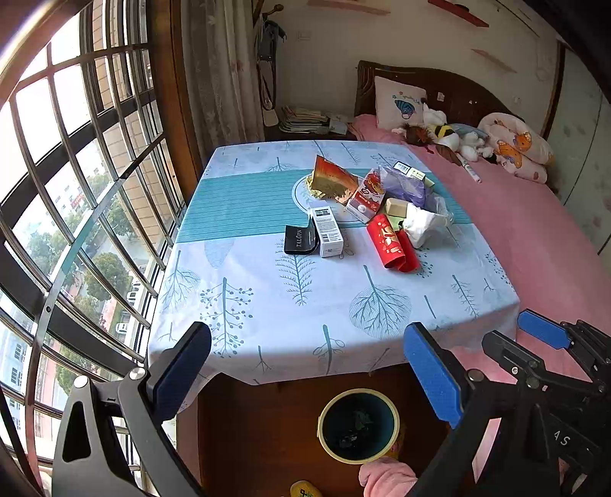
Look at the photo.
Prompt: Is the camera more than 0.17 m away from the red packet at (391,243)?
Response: yes

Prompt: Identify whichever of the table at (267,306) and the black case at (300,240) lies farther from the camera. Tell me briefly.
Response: The black case lies farther out.

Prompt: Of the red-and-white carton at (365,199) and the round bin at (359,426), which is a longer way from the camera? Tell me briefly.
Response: The round bin sits farther back.

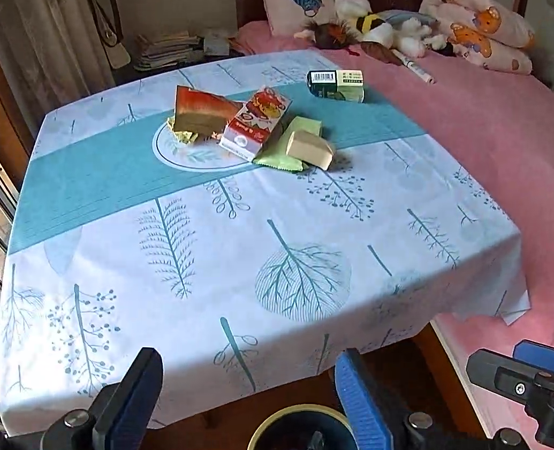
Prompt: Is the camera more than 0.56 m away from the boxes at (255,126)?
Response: no

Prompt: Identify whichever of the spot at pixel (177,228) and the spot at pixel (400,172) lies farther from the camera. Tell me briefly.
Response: The spot at pixel (400,172) lies farther out.

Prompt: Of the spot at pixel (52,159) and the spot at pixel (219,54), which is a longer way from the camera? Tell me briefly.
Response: The spot at pixel (219,54) sits farther back.

